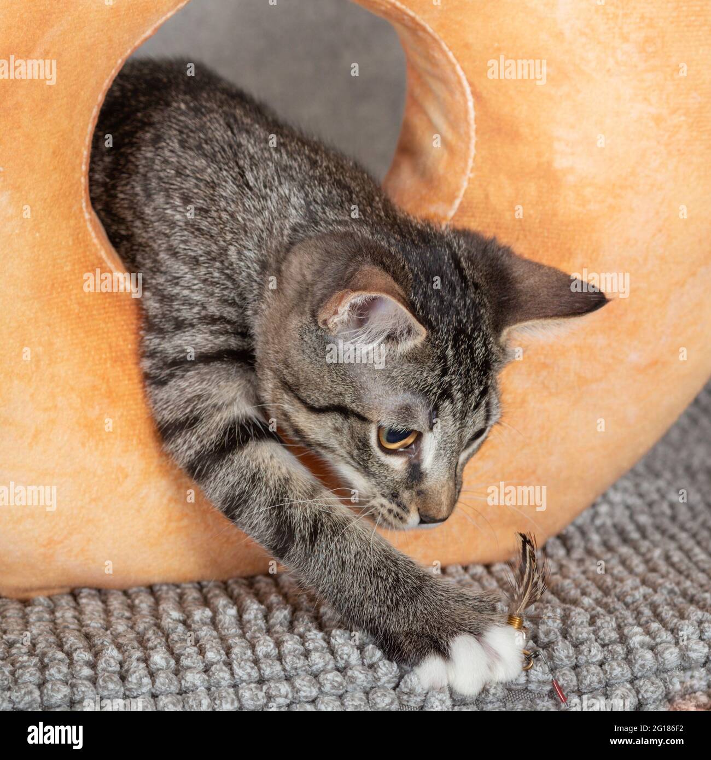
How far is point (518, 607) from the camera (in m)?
0.616
